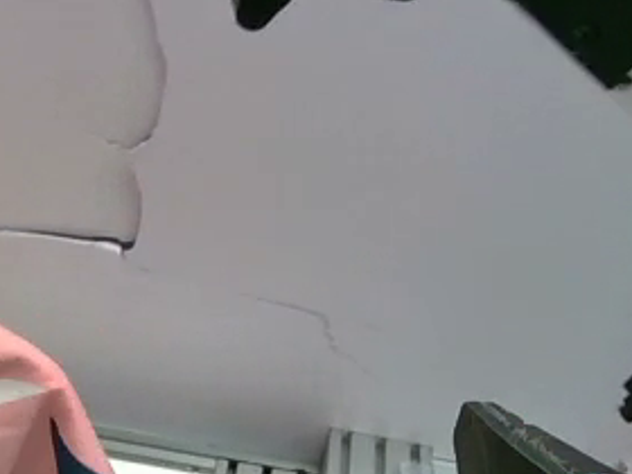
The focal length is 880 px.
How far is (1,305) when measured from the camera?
70.7cm

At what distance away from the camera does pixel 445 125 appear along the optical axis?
0.587 metres

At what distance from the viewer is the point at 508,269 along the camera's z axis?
0.645m

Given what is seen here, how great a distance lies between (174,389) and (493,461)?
631 millimetres

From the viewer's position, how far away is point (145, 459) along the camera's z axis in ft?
2.357

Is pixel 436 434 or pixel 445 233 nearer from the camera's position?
pixel 445 233

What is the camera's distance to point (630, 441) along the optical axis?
2.370 ft

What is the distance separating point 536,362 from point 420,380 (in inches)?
3.50

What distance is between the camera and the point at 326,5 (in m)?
0.547

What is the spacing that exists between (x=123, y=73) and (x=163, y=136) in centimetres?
5.2

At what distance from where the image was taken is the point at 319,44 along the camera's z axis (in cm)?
56.2

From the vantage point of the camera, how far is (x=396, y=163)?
605 mm

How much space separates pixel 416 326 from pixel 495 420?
55.0 centimetres

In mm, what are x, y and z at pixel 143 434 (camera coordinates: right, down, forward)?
(-153, 173, 751)

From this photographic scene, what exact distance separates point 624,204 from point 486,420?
1.653 ft

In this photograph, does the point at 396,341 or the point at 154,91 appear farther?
the point at 396,341

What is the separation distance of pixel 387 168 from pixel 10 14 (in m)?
0.270

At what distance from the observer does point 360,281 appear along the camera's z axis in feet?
2.175

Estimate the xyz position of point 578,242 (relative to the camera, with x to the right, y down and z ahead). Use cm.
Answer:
(17.8, 0.4, 62.7)

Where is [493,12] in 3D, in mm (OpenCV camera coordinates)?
(102, -131, 543)
